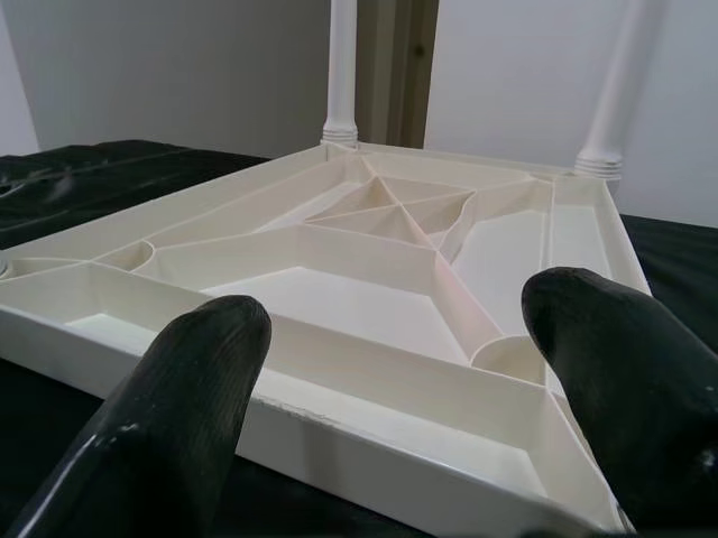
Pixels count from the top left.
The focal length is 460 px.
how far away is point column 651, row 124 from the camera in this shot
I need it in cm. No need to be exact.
52 centimetres

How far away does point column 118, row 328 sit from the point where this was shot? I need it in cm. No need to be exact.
21 centimetres

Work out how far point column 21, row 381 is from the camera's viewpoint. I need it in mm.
190 millimetres

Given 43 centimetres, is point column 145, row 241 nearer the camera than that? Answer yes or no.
yes

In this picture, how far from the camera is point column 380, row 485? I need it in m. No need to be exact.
0.13 metres

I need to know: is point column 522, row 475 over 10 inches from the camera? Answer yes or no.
no

